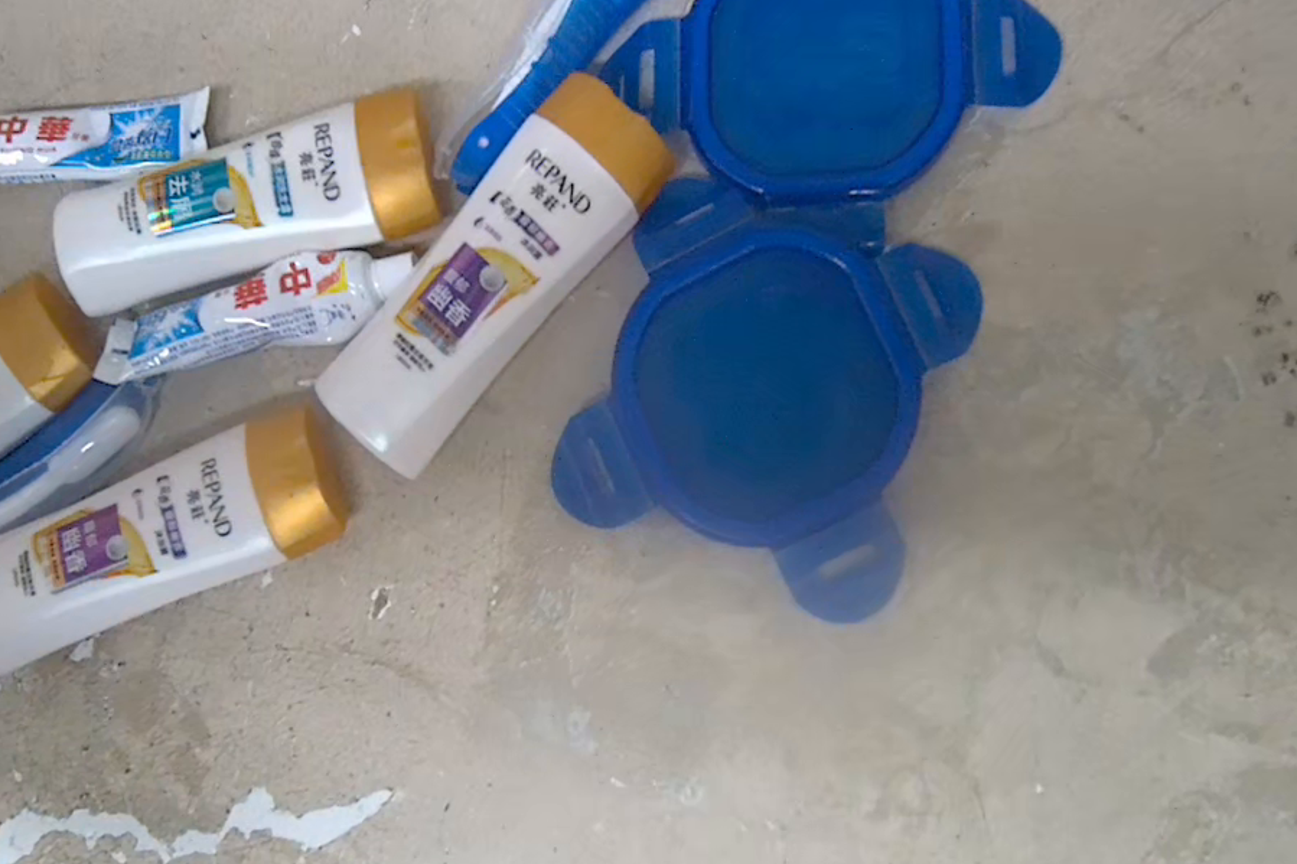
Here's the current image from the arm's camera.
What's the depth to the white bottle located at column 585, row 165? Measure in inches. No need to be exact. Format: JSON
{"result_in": 11}
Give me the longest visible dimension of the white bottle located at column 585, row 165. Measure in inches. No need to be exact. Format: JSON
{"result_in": 5}
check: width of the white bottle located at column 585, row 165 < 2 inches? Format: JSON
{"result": true}
